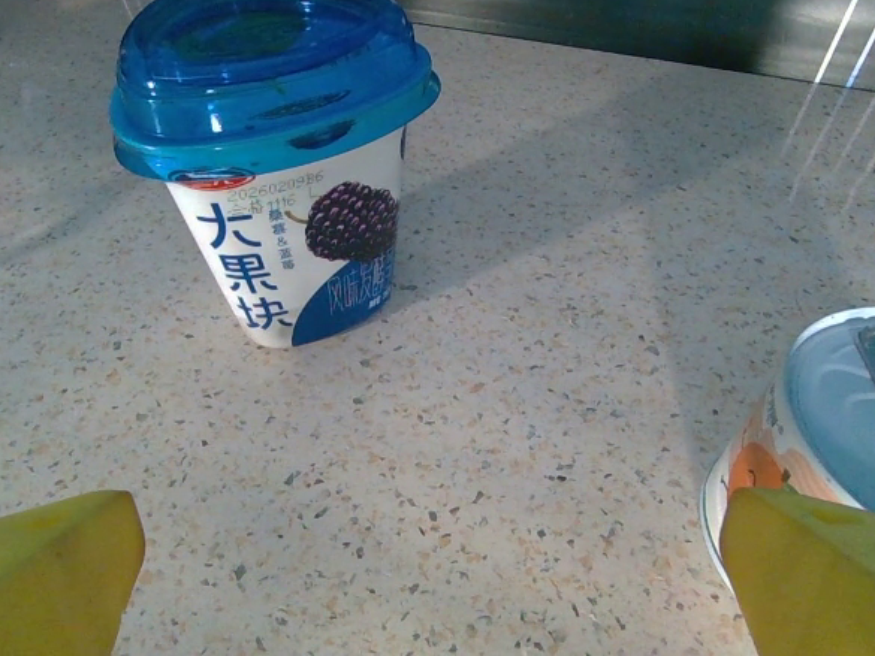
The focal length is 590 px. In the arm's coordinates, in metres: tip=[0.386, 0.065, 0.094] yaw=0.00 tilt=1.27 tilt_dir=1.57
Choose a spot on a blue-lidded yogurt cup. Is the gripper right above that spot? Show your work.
Blue-lidded yogurt cup: pixel (272, 148)
Going straight down, the gripper lands: below the image
Offset right in the image ≈ -0.040 m
Offset up in the image ≈ 0.094 m
Image right, in the arm's axes = (cos(yaw), sin(yaw)) = (cos(0.00), sin(0.00)) = (1.000, 0.000)
Image up, in the arm's axes = (-sin(yaw), cos(yaw)) = (0.000, 1.000)
Move = offset right × image right + offset up × image up = -0.040 × (1.000, 0.000) + 0.094 × (0.000, 1.000) = (-0.040, 0.094) m
Goal = tip + move = (0.386, 0.065) + (-0.040, 0.094) = (0.346, 0.159) m
Length of the move = √((-0.040)² + 0.094²) = 0.102 m
Lined up (within 0.02 m)? 0.102 ≥ 0.02, so no
